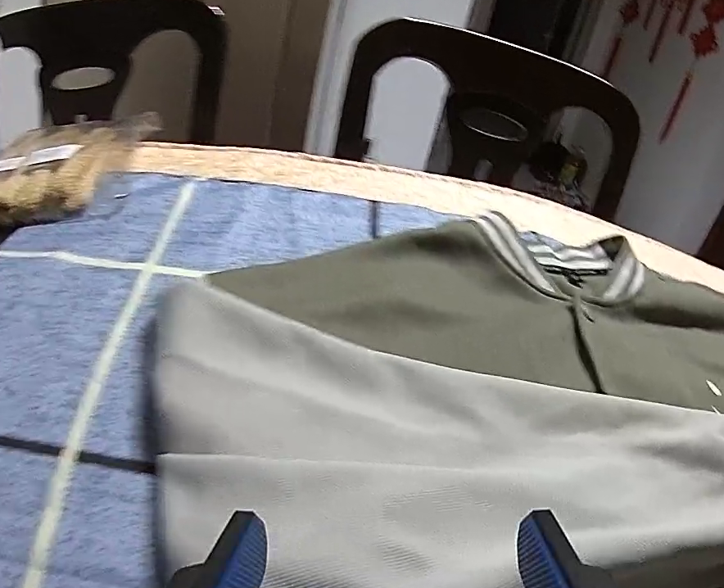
If I'm looking through this camera, how far away is the spot at pixel (x=450, y=123)?
Answer:
The spot at pixel (x=450, y=123) sits about 62.4 cm away.
Estimate depth: the spot at pixel (x=345, y=223).
Answer:
Approximately 40.9 cm.
Tell me how far into the scene the spot at pixel (x=386, y=154) sits, measured from the camera.
Answer:
Looks like 199.9 cm.
What's the range from the camera to the spot at pixel (x=703, y=309)?
Answer:
Around 40.8 cm.
Give me the range from the camera to the spot at pixel (x=296, y=561).
Answer:
About 15.0 cm.
Judging from the image, how far is the spot at pixel (x=703, y=309) from the spot at pixel (x=450, y=123)?
Answer:
Estimated: 38.0 cm.
I need to know: is the spot at pixel (x=234, y=232) nearer the camera than the spot at pixel (x=627, y=571) is? True or false?
Answer:
false
